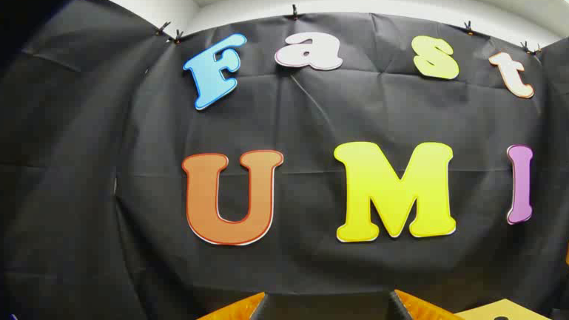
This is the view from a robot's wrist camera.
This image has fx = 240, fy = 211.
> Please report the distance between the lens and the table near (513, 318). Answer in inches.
11.6 in.
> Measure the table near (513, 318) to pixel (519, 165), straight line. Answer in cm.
58.2 cm.
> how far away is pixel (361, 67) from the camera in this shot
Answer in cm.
66.5 cm.
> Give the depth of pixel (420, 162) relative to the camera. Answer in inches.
21.8 in.
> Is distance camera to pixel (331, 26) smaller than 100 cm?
Yes.
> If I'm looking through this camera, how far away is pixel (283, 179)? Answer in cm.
61.0 cm.
